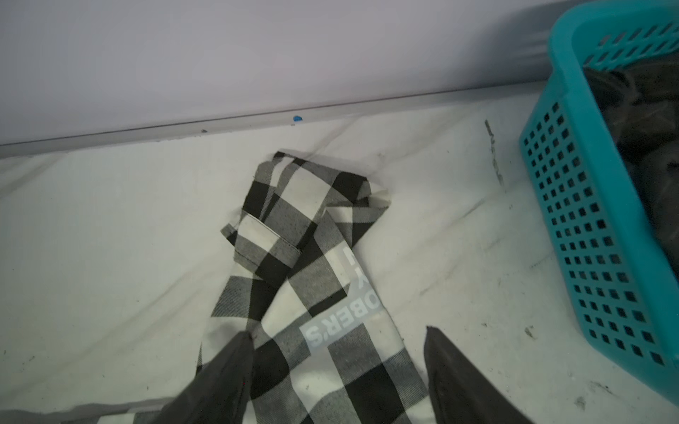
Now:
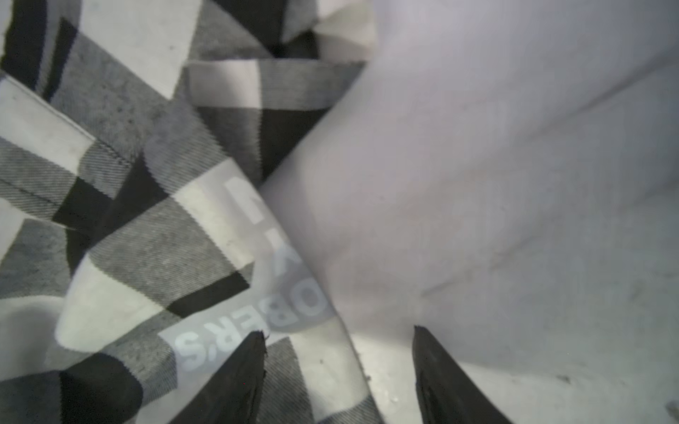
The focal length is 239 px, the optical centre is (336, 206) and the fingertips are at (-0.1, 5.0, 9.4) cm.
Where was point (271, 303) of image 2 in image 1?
[355, 304]
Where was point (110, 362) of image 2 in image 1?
[274, 346]
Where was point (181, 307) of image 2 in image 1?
[313, 310]
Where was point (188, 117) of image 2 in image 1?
[333, 226]
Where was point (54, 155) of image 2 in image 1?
[263, 244]
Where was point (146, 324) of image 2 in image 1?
[297, 320]
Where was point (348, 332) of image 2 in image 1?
[391, 316]
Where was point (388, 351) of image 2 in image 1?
[409, 324]
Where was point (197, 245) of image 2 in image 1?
[328, 276]
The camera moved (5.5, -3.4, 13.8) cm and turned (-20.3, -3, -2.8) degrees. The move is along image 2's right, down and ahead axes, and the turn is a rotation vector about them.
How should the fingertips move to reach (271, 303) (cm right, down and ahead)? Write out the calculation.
Match in image 1: (355, 304)
Lens distortion: small
With the camera's turn undone = (355, 304) rotated by (20.3, 3, 2.8) degrees = (363, 216)
Parallax in x = 363 − 271 = 92 px
Pixels from centre = 363 − 336 = 27 px
Depth = (focal length × move right − pixels from centre × move ahead) / parallax = (239 × 5.5 − 27 × 13.8) / 92 = (1314.5 − 372.6) / 92 = 941.9 / 92 = 10.2 cm
Right of the camera ≈ -2.8 cm
Down from the camera ≈ 3.9 cm
From the fingertips = (right, down, depth) − fingertips = (-2.8, 3.9, 10.2) − (-0.1, 5.0, 9.4) = (-2.7, -1.1, 0.8) cm
Would the fingertips close on that exact spot? maybe
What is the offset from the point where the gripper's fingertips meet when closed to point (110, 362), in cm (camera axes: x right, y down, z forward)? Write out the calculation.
Match in image 1: (274, 346)
Lens distortion: small
With the camera's turn undone = (274, 346) rotated by (20.3, 3, 2.8) degrees = (290, 245)
Parallax in x = 290 − 110 = 180 px
Pixels from centre = 290 − 336 = -46 px
Depth = (focal length × move right − pixels from centre × move ahead) / parallax = (239 × 5.5 − (-46) × 13.8) / 180 = (1314.5 − (-634.8)) / 180 = 1949.3 / 180 = 10.8 cm
Right of the camera ≈ -10.2 cm
Down from the camera ≈ 6.7 cm
From the fingertips = (right, down, depth) − fingertips = (-10.2, 6.7, 10.8) − (-0.1, 5.0, 9.4) = (-10.1, 1.7, 1.4) cm
Would the fingertips close on that exact spot? no
